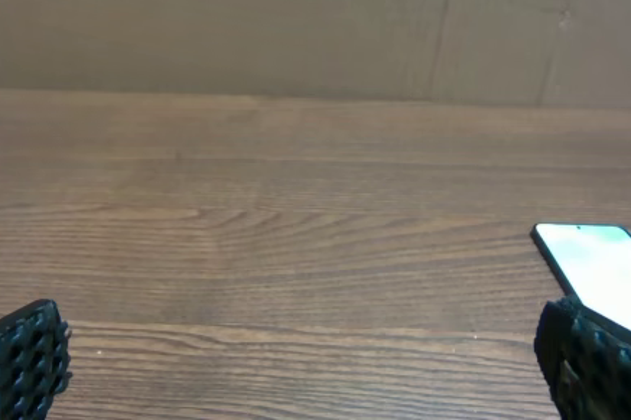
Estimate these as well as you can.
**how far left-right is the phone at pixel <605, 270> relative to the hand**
Right 22.6 centimetres.

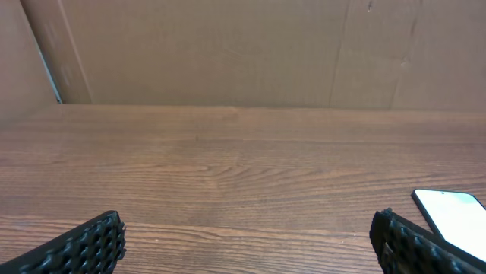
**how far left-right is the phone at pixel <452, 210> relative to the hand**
Right 26.4 centimetres.

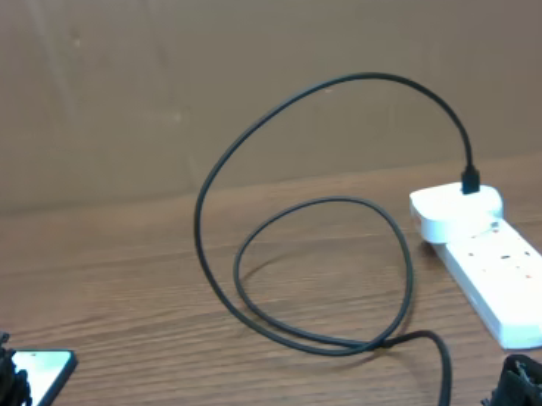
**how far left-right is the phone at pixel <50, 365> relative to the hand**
Left 17.1 centimetres.

